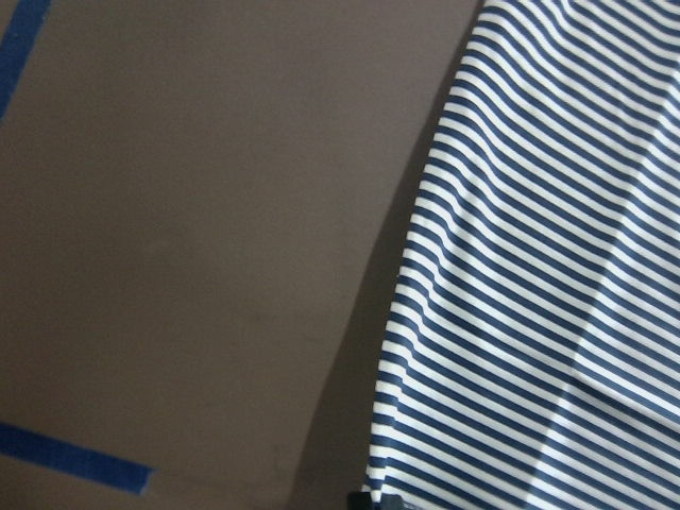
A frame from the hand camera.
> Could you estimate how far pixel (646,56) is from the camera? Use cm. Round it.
20 cm
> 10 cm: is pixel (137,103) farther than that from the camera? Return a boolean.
True
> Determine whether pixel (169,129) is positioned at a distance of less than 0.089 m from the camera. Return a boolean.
False
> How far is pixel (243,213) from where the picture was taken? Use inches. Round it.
7 in
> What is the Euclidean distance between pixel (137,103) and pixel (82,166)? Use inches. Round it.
1 in
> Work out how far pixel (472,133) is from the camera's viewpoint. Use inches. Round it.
7 in
